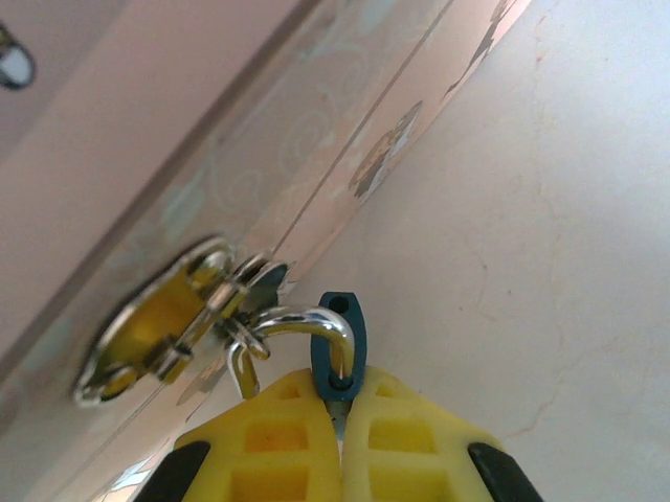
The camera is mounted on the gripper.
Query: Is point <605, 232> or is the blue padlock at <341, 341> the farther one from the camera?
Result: I think point <605, 232>.
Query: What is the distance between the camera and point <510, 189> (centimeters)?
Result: Close to 11.5 centimeters.
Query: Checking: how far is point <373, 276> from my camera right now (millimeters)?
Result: 117 millimeters or so.
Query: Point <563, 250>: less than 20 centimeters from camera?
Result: Yes.
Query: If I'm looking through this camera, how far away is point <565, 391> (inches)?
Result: It's roughly 4.2 inches from the lens.
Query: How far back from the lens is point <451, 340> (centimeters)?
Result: Somewhere near 11.2 centimeters.
